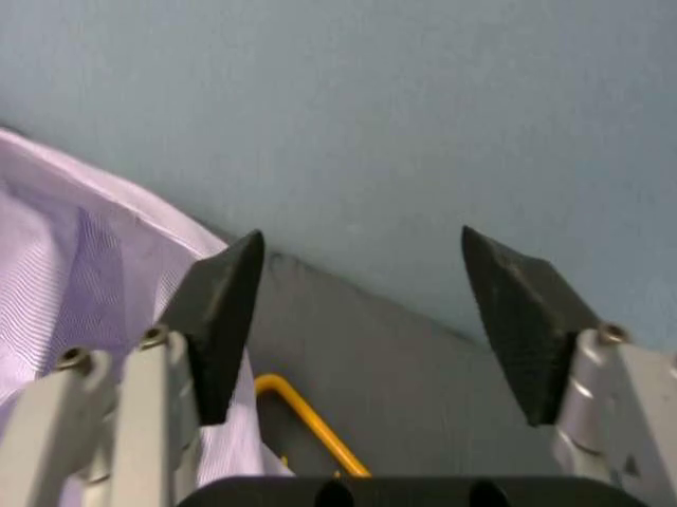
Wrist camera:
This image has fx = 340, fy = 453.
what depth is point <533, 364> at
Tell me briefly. Roughly 95mm from the viewpoint.
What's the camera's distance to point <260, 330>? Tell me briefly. About 411mm.
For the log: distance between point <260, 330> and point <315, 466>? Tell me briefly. Straight line: 146mm.
